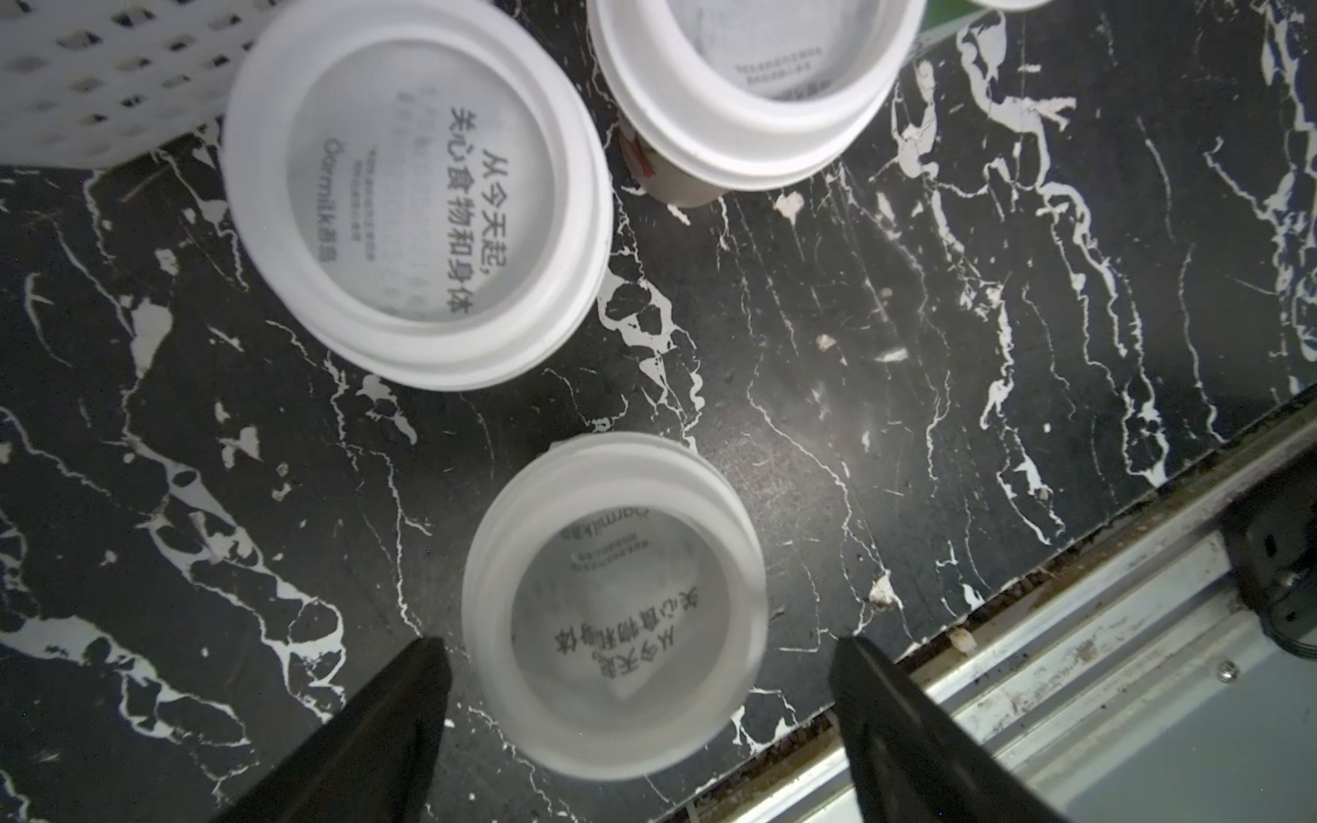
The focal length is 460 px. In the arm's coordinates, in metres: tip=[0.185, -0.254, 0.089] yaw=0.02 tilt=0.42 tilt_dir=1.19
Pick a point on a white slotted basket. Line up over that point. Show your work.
White slotted basket: pixel (116, 75)
Going straight down, the gripper lands at: (608, 525)
Error right in the picture ≈ -0.115 m
Error up in the picture ≈ 0.119 m
Picture right, in the arm's axes = (cos(yaw), sin(yaw)) = (cos(0.02), sin(0.02)) = (1.000, 0.020)
Picture up, in the arm's axes = (-sin(yaw), cos(yaw)) = (-0.020, 1.000)
Move = error right × picture right + error up × picture up = -0.115 × (1.000, 0.020) + 0.119 × (-0.020, 1.000) = (-0.117, 0.117) m
Goal = tip + move = (0.185, -0.254) + (-0.117, 0.117) = (0.068, -0.137) m
Length of the move = √((-0.117)² + 0.117²) = 0.165 m
Lined up already (within 0.02 m)? 0.165 ≥ 0.02, so no
